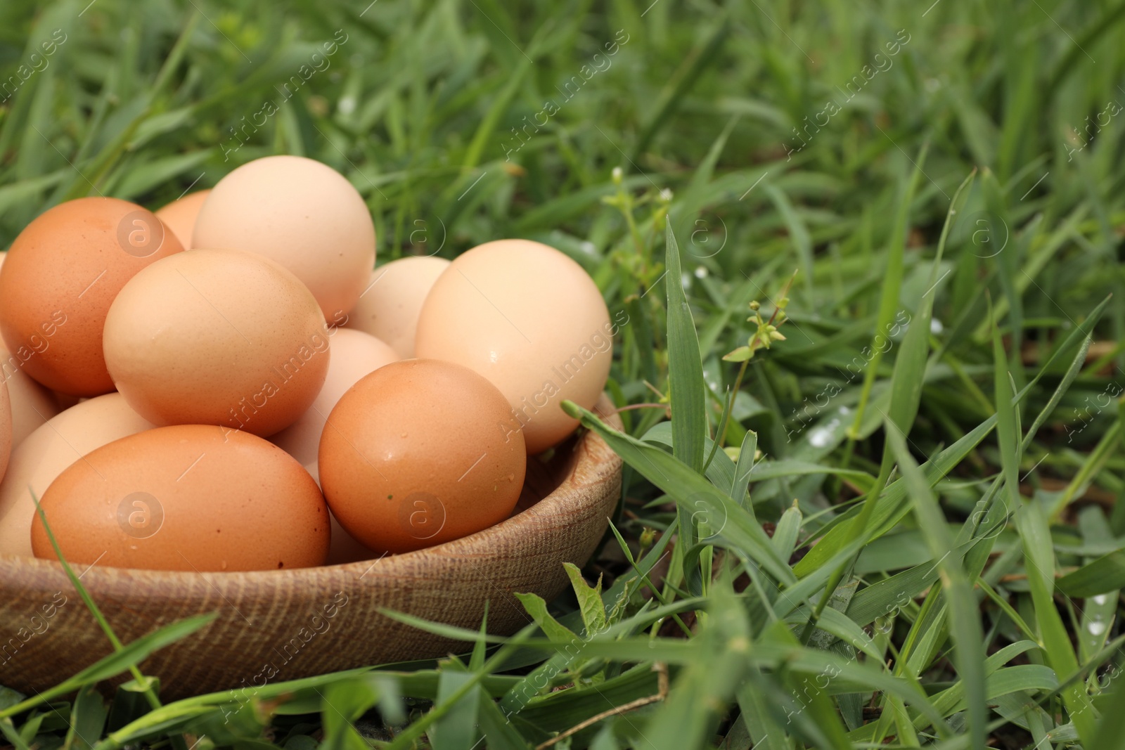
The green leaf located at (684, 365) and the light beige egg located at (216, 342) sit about 9.7 centimetres from each other.
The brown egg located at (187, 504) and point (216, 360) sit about 3.4 centimetres from each other.
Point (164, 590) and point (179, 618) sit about 0.6 centimetres from each other.
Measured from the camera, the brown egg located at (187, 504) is 22.7 centimetres away.
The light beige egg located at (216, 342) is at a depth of 24.7 centimetres.
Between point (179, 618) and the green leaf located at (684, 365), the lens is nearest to point (179, 618).
